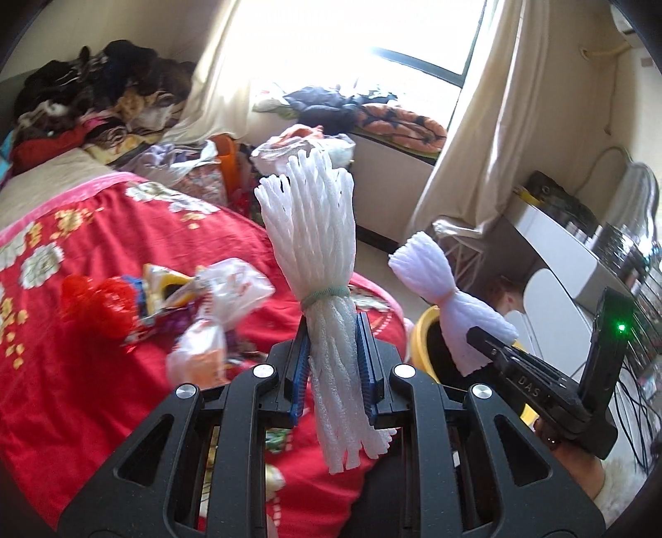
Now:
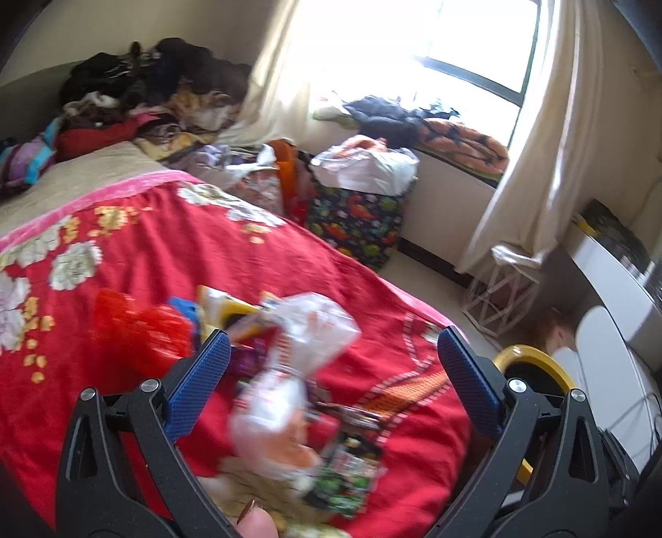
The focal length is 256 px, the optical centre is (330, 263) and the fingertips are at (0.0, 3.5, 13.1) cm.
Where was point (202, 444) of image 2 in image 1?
[150, 390]
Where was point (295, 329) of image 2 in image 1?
[218, 287]
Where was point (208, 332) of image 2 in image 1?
[152, 300]
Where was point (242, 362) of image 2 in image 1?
[179, 322]
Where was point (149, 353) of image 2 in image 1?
[105, 311]
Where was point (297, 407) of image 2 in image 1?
[218, 348]
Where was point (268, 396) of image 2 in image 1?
[194, 337]
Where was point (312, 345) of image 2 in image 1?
[231, 299]
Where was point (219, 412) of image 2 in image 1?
[161, 363]
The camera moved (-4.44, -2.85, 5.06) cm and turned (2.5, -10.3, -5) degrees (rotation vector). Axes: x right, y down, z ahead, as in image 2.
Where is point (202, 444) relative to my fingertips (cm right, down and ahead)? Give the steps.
In image 1: (150, 390)
Lens distortion: too large to triangulate
Depth ≈ 14.1 cm
Right of the camera ≈ -9.8 cm
Down from the camera ≈ 14.0 cm
From the fingertips = (right, down, depth) - fingertips = (-9.8, 14.0, 14.1) - (0.0, 3.5, 13.1) = (-9.8, 10.5, 1.0) cm
If I closed now, would that point be between the fingertips? no
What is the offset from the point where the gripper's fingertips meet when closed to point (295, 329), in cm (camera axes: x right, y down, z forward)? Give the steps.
In image 1: (218, 287)
Lens distortion: small
Without the rotation = (218, 287) rotated by (-2.5, 10.3, 5) degrees = (267, 289)
Parallax in y = 289 - 329 = -40 px
Pixels from centre = 289 - 263 = 26 px
Depth = (focal length · move down - pixels from centre · move ahead) / parallax = (256 · (-2.85) - 26 · 5.06) / (-40) = (-729.6 - 131.56) / (-40) = -861.16 / (-40) = 21.5 cm
Right of the camera ≈ -3.0 cm
Down from the camera ≈ 5.8 cm
From the fingertips = (right, down, depth) - fingertips = (-3.0, 5.8, 21.5) - (0.0, 3.5, 13.1) = (-3.0, 2.3, 8.4) cm
If I closed now, would that point be between the fingertips? no
